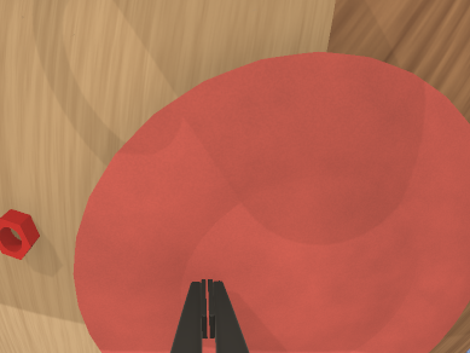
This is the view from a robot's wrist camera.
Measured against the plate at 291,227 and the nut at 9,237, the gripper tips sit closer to the plate.
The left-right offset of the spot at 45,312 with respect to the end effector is 91 mm left.
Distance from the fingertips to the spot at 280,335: 55 mm.
